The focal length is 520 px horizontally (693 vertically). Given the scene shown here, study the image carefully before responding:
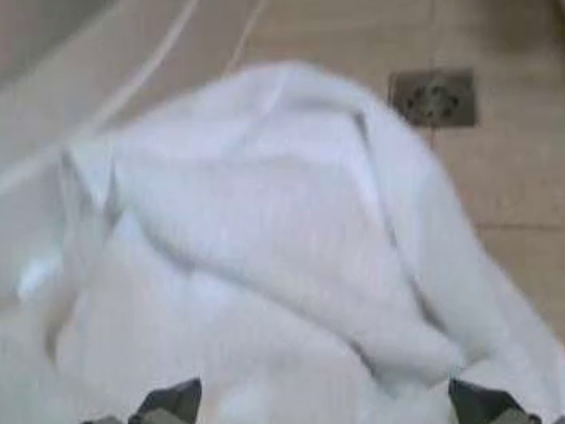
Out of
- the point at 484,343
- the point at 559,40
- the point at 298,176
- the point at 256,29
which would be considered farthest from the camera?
the point at 256,29

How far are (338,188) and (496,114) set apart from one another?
11.39 inches

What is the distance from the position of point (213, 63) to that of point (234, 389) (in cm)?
46.4

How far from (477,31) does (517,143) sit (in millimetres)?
200

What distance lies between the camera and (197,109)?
43.5 cm

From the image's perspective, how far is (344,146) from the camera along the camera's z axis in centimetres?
37.9

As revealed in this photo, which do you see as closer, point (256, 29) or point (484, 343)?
point (484, 343)

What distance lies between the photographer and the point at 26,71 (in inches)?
17.55

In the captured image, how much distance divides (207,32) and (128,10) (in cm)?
16.0

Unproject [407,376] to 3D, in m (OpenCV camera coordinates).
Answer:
(0.070, 0.069, 0.290)

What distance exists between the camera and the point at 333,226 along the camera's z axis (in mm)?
343

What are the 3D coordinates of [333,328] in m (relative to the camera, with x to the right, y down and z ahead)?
(0.030, 0.050, 0.300)

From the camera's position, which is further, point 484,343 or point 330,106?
point 330,106

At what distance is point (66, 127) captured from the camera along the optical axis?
0.467 metres

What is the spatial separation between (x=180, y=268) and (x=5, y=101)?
0.213 meters

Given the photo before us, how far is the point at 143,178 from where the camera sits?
1.238ft

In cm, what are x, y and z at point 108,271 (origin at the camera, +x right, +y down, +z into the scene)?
(-11.8, 3.0, 35.5)

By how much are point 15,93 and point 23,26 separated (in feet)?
0.144

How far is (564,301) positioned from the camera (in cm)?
39.7

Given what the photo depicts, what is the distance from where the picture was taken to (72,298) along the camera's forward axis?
0.366m

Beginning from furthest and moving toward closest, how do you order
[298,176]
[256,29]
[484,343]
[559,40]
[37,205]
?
1. [256,29]
2. [559,40]
3. [37,205]
4. [298,176]
5. [484,343]

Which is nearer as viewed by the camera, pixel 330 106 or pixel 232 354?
pixel 232 354

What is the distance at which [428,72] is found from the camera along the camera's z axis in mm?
635
